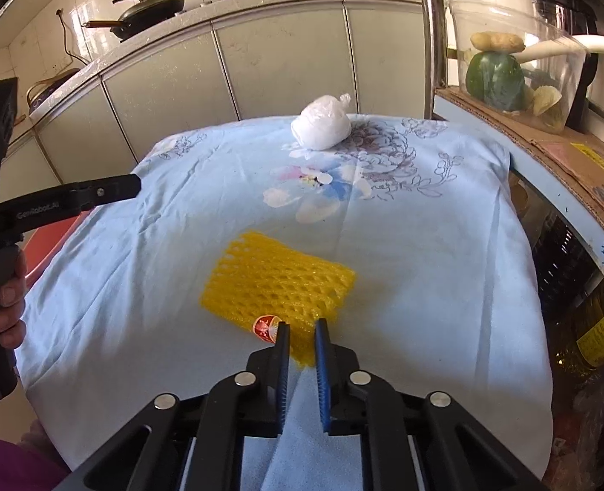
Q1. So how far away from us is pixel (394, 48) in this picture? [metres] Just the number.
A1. 0.65

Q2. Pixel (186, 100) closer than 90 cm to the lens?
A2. yes

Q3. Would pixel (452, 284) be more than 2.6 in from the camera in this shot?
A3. yes

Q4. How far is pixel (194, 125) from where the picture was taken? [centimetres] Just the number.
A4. 74

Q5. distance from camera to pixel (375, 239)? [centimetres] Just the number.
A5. 18

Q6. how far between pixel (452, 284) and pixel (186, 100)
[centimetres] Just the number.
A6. 86

